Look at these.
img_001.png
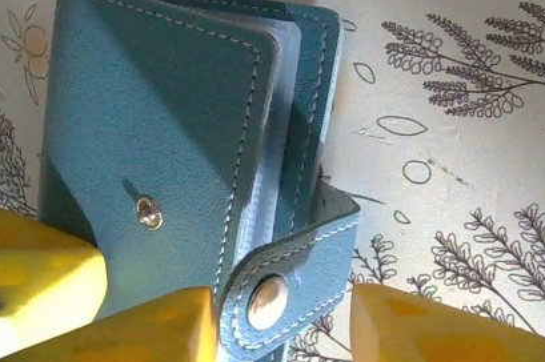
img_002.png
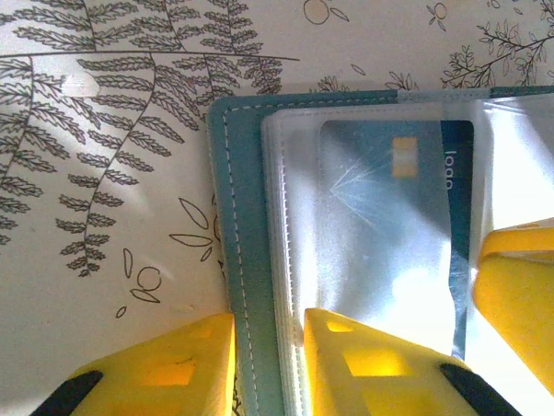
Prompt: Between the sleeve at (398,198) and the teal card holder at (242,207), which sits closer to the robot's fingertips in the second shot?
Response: teal card holder

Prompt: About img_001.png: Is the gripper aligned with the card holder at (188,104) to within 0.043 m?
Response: yes

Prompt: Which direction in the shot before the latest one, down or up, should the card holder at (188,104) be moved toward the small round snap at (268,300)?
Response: down

